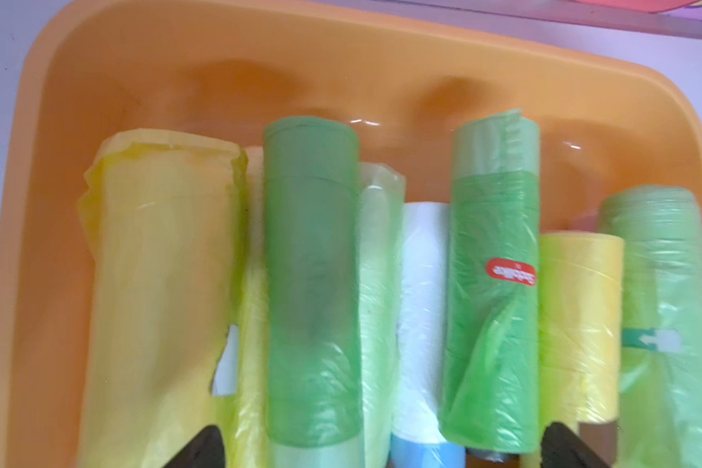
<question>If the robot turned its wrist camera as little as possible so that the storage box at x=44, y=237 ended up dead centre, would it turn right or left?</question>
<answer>left</answer>
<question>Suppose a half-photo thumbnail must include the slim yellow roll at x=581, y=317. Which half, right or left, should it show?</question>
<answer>right</answer>
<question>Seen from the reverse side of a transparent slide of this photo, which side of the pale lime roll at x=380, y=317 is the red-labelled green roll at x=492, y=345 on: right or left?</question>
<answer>left</answer>
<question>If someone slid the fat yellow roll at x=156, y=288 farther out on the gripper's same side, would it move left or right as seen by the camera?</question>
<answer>left</answer>
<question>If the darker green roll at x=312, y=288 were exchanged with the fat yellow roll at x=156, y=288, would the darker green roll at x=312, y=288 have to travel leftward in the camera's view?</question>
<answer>yes</answer>
